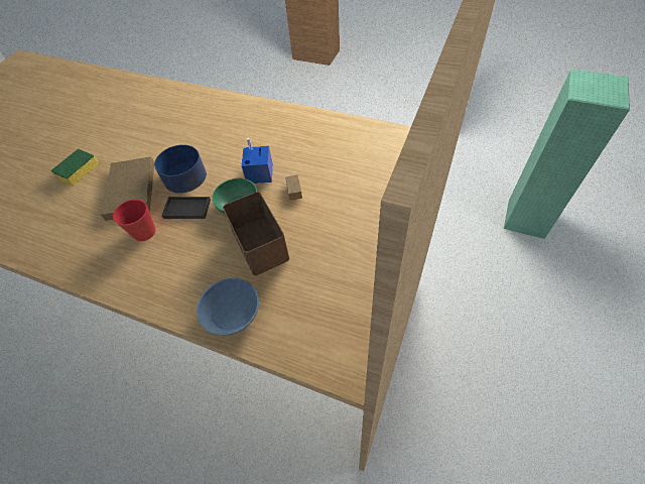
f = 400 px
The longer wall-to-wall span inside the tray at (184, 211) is 103 millimeters.
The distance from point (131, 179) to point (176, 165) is 127 millimeters.
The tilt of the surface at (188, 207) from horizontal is 0 deg.
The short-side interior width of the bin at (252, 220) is 90 millimeters.
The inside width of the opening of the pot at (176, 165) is 115 millimeters.
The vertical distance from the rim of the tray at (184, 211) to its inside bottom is 8 millimeters.
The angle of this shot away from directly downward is 36 deg.
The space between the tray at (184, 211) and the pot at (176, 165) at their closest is 23 millimeters.
